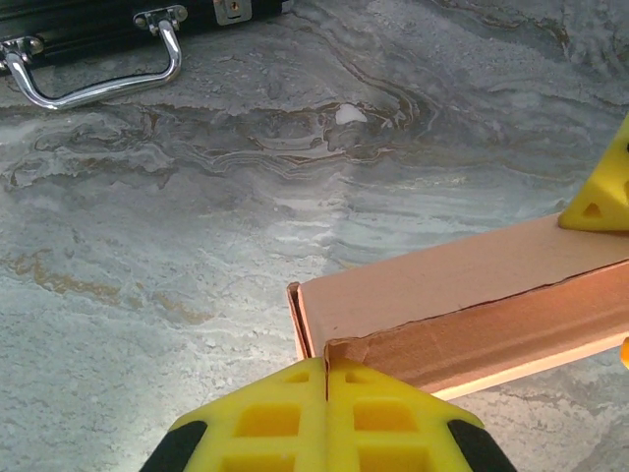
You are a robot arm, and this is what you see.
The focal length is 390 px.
Q1. Please tell me the depth of pixel [492, 28] as seen from the camera. Use mm. Just the number.
A1. 314

Q2. Please tell me the depth of pixel [192, 23] as seen from the camera. Use mm. Just the number.
A2. 277

Q3. Point to a chrome handle, then give the depth in mm.
A3. [108, 89], 259 millimeters

